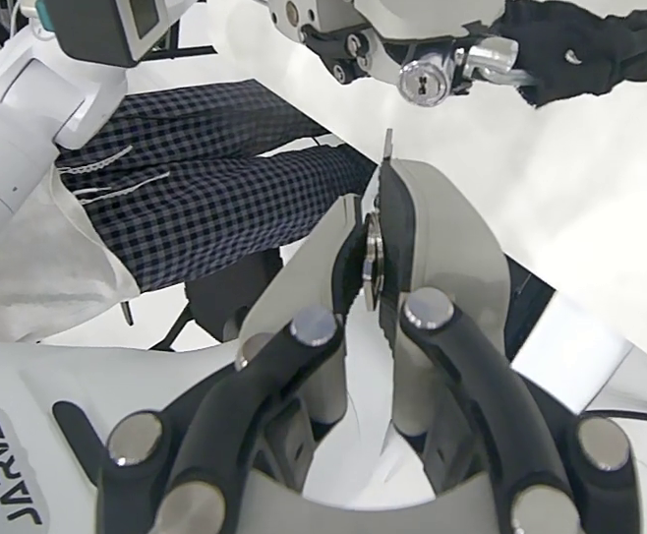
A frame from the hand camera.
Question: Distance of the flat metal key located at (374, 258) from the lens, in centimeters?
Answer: 11.3

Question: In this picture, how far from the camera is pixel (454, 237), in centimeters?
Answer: 9.8

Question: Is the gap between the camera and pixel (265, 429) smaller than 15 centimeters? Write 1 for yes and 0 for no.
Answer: 1

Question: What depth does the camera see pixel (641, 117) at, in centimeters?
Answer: 36.4

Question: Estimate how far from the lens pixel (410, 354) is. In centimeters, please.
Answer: 8.6

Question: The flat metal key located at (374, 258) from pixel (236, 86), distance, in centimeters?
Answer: 93.1

